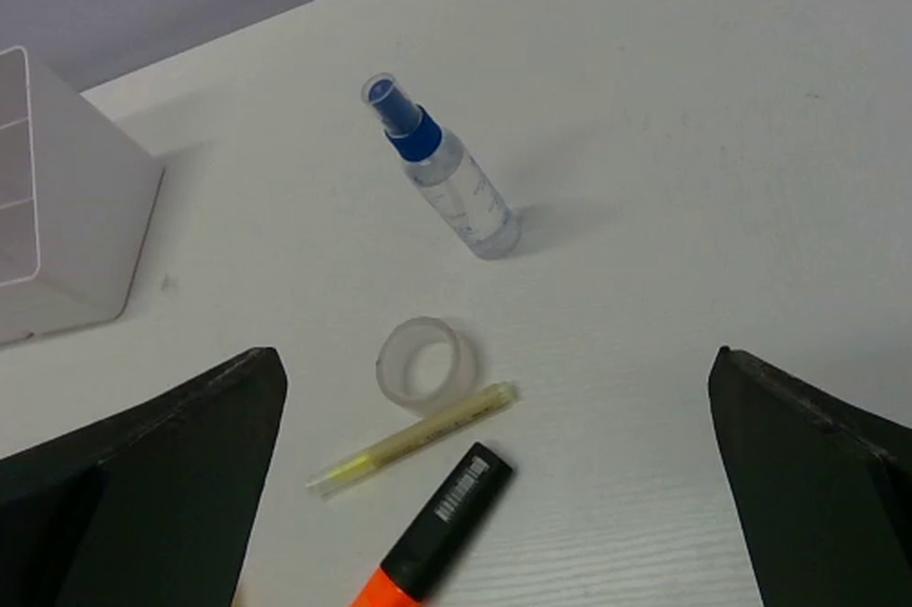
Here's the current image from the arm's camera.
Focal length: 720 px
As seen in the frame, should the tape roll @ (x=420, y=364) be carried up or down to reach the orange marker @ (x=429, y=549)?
down
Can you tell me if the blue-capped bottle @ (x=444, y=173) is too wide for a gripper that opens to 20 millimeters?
Yes
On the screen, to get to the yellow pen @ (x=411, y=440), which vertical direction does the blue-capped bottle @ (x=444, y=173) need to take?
down
